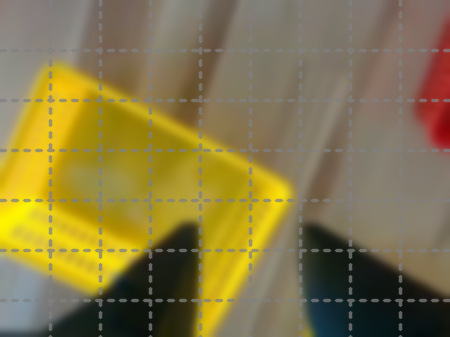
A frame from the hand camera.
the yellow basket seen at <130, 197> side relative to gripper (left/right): Left
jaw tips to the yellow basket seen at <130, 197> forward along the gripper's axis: 19.1 cm
